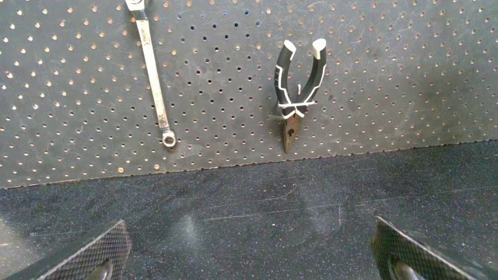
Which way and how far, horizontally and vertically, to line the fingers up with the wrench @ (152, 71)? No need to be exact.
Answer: left 13 centimetres, up 1 centimetre
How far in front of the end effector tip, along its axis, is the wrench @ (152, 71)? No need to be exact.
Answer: approx. 23 centimetres
